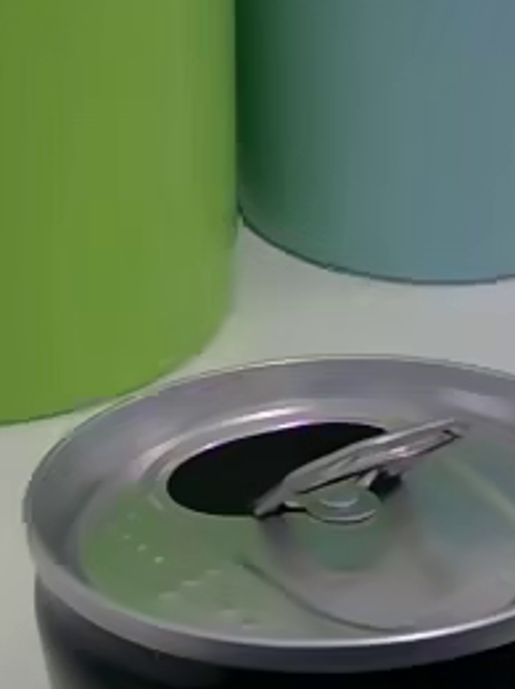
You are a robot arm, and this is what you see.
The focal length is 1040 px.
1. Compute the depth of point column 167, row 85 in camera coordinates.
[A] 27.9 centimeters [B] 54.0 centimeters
[A] 27.9 centimeters
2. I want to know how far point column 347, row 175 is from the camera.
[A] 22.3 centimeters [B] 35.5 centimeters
[B] 35.5 centimeters
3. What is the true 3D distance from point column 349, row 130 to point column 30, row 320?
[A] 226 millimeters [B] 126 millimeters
[B] 126 millimeters
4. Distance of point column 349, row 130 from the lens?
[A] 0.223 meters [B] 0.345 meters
[B] 0.345 meters
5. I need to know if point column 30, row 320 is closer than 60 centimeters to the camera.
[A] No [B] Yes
[B] Yes
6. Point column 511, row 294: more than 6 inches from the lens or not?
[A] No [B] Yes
[B] Yes
